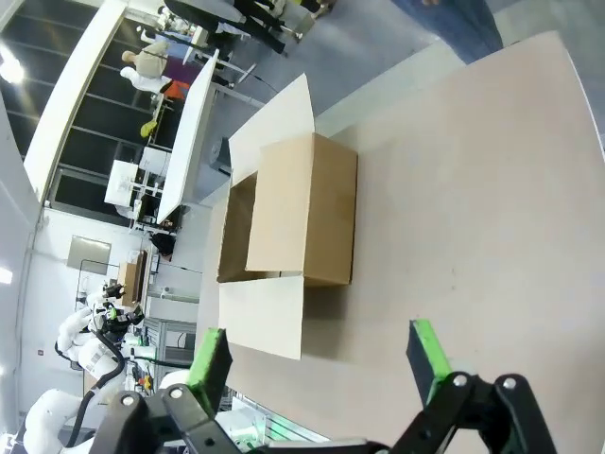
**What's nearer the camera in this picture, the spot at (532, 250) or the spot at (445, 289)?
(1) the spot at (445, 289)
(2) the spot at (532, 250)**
2

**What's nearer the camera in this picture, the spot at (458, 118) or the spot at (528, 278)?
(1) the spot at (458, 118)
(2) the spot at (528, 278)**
2

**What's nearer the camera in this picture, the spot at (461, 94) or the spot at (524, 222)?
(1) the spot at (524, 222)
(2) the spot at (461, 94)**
1

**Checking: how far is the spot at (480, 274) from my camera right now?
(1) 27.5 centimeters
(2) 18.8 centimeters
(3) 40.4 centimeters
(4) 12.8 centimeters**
3

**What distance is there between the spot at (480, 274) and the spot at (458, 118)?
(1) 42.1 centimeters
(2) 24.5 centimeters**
2

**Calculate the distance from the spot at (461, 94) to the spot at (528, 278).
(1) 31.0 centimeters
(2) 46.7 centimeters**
1

